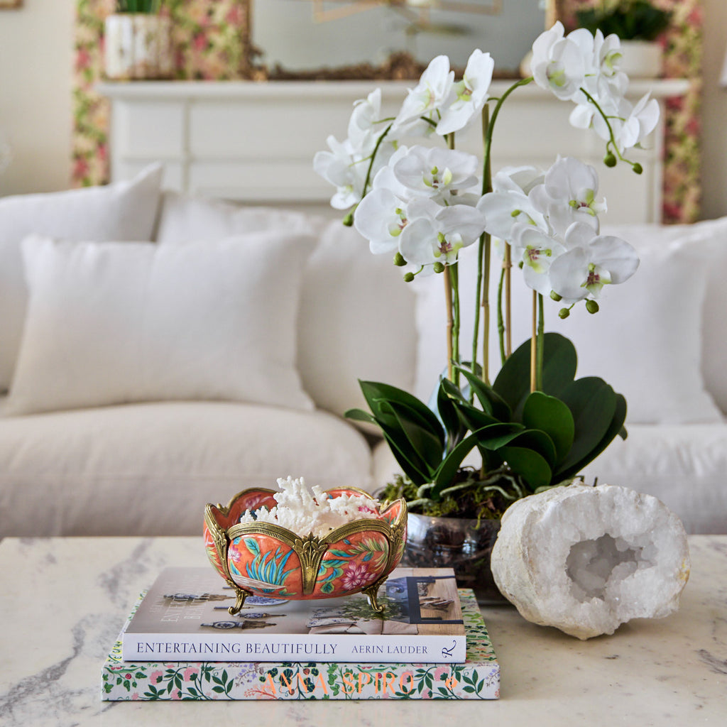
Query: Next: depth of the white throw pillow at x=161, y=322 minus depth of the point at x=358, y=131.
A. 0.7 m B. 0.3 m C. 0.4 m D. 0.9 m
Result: D
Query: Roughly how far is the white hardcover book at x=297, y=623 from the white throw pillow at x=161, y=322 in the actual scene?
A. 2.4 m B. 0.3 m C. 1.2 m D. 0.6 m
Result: C
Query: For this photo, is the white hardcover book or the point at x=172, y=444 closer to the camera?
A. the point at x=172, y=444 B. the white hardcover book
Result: B
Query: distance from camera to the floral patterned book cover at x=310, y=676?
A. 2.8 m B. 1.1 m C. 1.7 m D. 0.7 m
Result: B
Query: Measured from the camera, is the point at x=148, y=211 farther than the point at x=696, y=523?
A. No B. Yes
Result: B
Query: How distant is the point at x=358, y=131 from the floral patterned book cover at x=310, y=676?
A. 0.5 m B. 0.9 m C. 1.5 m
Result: A
